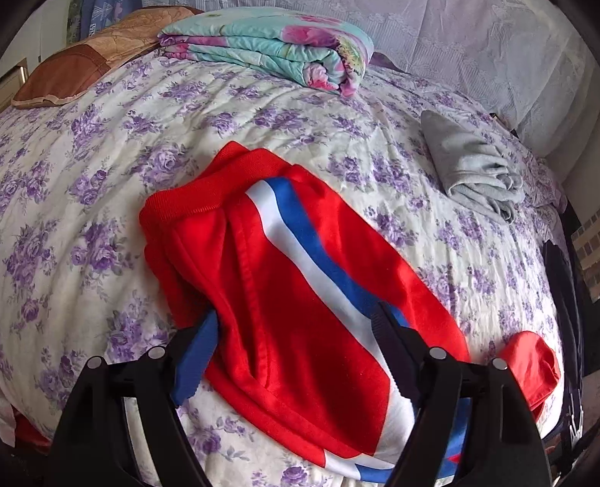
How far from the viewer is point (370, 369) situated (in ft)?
0.33

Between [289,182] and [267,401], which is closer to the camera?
[267,401]

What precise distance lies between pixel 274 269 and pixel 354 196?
0.13 m

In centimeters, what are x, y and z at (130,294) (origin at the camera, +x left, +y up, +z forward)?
(10.4, -3.1, 11.5)

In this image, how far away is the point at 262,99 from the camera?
10.95 inches

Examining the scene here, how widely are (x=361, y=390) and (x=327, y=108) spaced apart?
33.8 cm

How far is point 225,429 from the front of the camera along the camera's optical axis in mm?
93

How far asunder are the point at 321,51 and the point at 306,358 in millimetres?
423

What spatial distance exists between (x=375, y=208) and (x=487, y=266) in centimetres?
19.7

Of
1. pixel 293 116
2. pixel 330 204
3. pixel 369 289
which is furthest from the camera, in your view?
pixel 293 116

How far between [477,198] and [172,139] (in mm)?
448

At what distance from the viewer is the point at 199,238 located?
0.387ft

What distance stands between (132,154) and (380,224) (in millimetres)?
257

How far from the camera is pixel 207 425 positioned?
0.09 m

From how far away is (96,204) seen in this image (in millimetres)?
138

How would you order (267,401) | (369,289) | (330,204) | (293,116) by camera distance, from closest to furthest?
1. (267,401)
2. (369,289)
3. (330,204)
4. (293,116)

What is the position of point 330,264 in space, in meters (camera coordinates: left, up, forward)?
(-0.018, -0.013, 0.139)

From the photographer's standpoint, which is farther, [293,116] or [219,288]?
[293,116]

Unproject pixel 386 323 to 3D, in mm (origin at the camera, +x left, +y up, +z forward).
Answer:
(-37, -34, 92)

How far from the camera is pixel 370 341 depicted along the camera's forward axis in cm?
11.0

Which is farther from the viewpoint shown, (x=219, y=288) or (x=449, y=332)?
(x=449, y=332)

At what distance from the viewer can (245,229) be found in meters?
0.13

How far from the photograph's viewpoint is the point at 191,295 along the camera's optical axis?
0.11m
